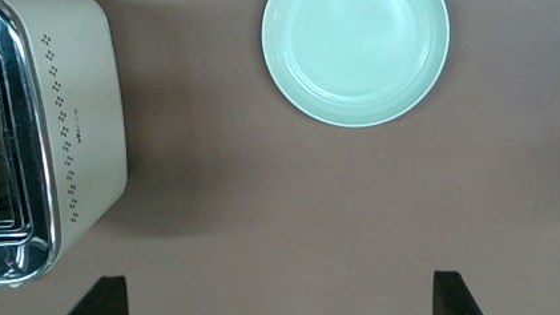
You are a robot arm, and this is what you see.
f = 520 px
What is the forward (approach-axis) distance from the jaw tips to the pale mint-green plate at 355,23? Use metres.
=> roughly 0.41 m
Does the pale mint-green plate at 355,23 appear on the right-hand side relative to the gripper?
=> yes
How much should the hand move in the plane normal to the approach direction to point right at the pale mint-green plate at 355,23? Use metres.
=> right: 0.05 m, then up: 0.10 m
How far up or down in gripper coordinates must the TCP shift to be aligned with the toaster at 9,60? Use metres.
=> up: 0.06 m
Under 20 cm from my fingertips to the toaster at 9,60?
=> no
